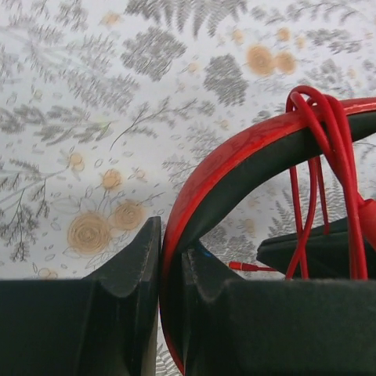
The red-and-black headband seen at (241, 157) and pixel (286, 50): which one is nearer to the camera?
The red-and-black headband seen at (241, 157)

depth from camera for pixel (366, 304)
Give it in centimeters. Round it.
~3 cm

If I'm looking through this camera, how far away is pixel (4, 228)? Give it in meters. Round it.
~0.25 m

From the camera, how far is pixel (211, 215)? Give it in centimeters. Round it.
~11 cm

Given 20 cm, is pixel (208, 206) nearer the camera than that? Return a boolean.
True

